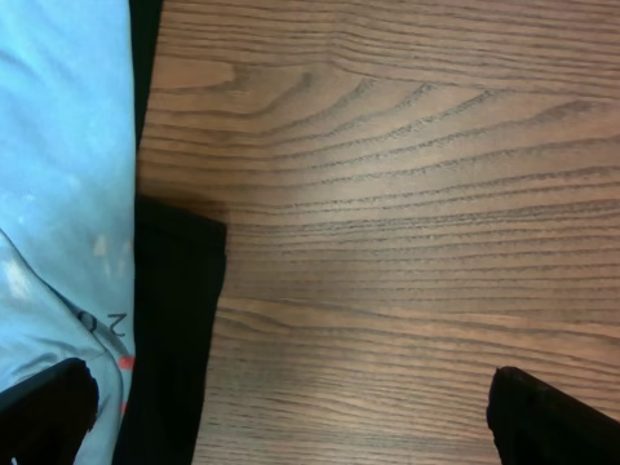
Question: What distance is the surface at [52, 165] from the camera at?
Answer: Approximately 20 centimetres.

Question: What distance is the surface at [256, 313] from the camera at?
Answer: Approximately 23 centimetres.

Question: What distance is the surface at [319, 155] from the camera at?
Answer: Approximately 22 centimetres.

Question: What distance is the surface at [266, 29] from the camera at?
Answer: Approximately 21 centimetres.

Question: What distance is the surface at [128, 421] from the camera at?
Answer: Approximately 22 centimetres.

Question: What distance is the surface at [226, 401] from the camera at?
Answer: Approximately 23 centimetres.

